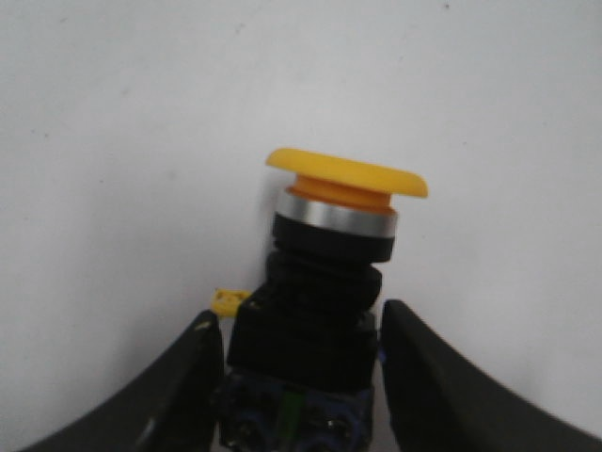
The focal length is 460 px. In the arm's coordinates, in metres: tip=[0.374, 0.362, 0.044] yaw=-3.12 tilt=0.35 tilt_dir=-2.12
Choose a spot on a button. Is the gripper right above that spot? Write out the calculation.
Button: pixel (329, 254)
Going straight down, the gripper lands at: (309, 342)
Gap right in the image: about 0.002 m
Gap up in the image: about 0.024 m
Image right, in the arm's axes = (cos(yaw), sin(yaw)) = (cos(-3.12), sin(-3.12)) = (-1.000, -0.022)
Image up, in the arm's axes = (-sin(yaw), cos(yaw)) = (0.022, -1.000)
Move = gap right * image right + gap up * image up = 0.002 * (-1.000, -0.022) + 0.024 * (0.022, -1.000) = (-0.001, -0.024) m
New position = tip + move = (0.374, 0.362) + (-0.001, -0.024) = (0.373, 0.338) m
Length of the move = sqrt((-0.001)^2 + (-0.024)^2) = 0.024 m
Lined up (within 0.02 m)? 0.024 >= 0.02, so no
